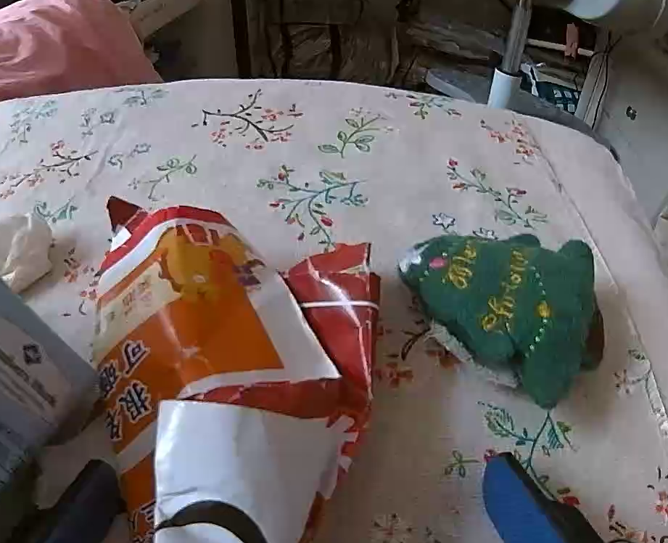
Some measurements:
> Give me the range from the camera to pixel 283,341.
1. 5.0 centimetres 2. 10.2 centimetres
2
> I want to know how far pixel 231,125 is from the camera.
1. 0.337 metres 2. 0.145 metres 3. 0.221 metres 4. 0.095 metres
3
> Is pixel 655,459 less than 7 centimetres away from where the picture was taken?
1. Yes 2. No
2
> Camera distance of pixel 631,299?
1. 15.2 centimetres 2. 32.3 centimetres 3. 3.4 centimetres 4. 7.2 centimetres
1
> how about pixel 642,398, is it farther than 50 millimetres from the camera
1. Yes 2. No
1
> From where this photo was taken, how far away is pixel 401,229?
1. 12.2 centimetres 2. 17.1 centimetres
2
